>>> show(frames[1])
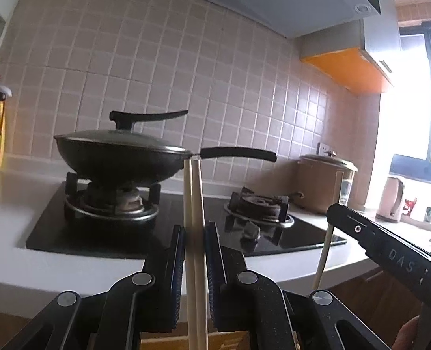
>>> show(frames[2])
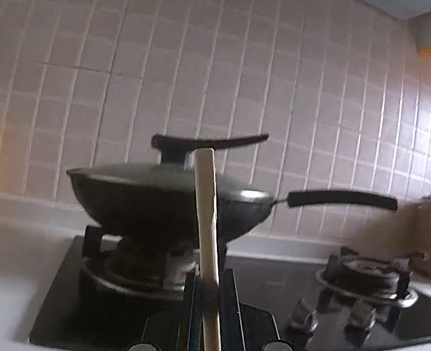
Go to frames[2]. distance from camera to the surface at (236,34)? about 81.4 cm
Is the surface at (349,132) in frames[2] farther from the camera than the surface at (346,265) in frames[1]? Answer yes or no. yes
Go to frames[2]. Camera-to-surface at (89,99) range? about 73.7 cm
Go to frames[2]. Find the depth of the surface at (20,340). about 26.7 cm
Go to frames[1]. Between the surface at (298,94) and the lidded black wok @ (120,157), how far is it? about 93.1 cm
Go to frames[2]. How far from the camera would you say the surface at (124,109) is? about 76.0 cm
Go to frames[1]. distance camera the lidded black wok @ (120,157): about 38.9 cm
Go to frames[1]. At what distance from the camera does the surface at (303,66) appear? about 103.9 cm
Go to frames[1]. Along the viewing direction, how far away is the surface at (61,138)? about 38.0 cm
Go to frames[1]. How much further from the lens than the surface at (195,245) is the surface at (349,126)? about 116.0 cm
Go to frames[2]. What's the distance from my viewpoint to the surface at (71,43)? about 71.5 cm
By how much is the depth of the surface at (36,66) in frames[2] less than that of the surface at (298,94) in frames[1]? 35.4 cm
